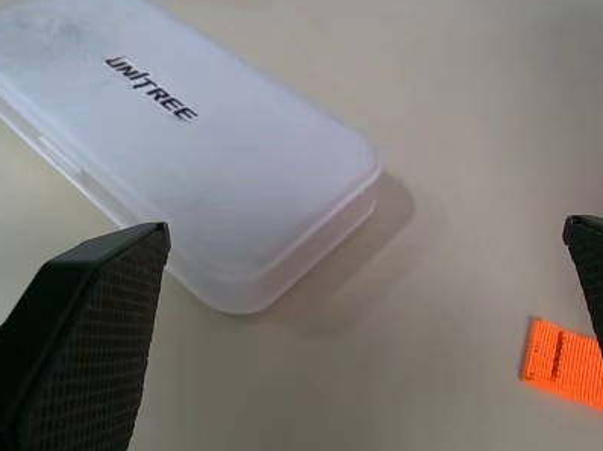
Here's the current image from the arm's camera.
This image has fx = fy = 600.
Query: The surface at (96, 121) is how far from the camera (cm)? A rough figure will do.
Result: Roughly 20 cm from the viewpoint.
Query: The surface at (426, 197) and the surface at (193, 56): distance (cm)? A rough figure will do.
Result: Somewhere around 10 cm.
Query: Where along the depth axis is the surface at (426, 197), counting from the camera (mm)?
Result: I'd say 218 mm.
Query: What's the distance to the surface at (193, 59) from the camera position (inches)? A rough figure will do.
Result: It's 9 in away.
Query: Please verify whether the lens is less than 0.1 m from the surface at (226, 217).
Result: No
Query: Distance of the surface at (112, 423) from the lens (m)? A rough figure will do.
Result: The surface at (112, 423) sits about 0.08 m away.
